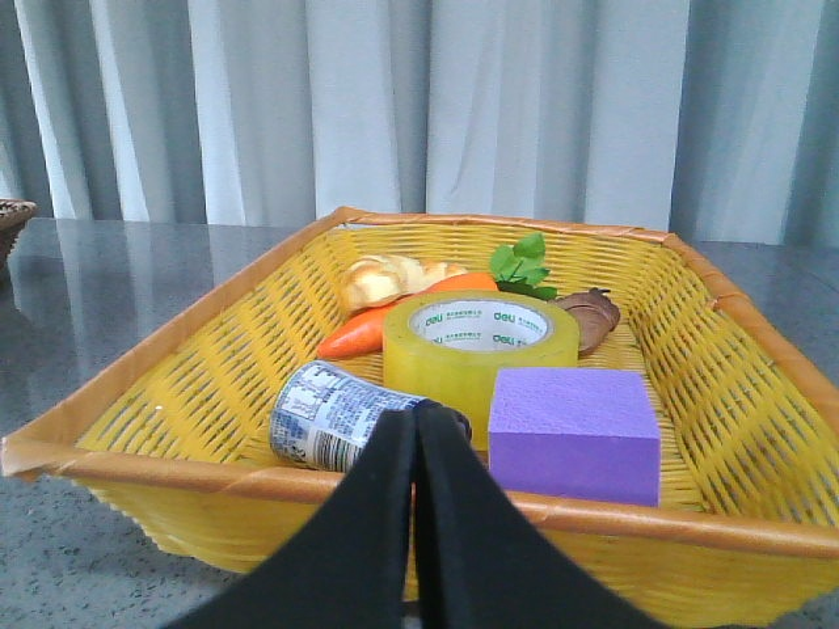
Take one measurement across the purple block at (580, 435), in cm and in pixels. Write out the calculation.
Physical size ~ 6.1 cm
Edges: (489, 431), (661, 439)
Apparent size = sqrt((661 - 489)**2 + (439 - 431)**2) = 172 px
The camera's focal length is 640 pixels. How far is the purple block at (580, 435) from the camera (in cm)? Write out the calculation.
Distance = focal length * physical size / apparent size = 640 * 6.1 / 172 = 22.7 cm
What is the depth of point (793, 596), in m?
0.20
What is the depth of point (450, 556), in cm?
6.8
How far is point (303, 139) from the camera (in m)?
0.77
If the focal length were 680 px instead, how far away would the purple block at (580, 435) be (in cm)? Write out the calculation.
Distance = focal length * physical size / apparent size = 680 * 6.1 / 172 = 24.1 cm
